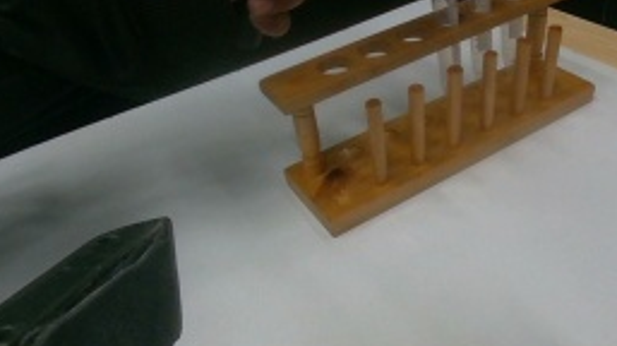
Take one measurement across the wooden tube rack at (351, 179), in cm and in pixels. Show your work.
Actual span ≈ 19.2 cm
Edge pixels: (303, 155), (556, 56)
Span in the image = √((556 - 303)² + (155 - 56)²) = 272 px
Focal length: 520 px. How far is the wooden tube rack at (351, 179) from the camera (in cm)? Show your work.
Depth = focal length · actual span / span in the image = 520 · 19.2 / 272 = 36.7 cm
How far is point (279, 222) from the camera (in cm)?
34.6
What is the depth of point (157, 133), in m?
0.44
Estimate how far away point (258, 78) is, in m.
0.50
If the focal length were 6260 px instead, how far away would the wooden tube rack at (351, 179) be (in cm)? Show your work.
Depth = focal length · actual span / span in the image = 6260 · 19.2 / 272 = 441.9 cm
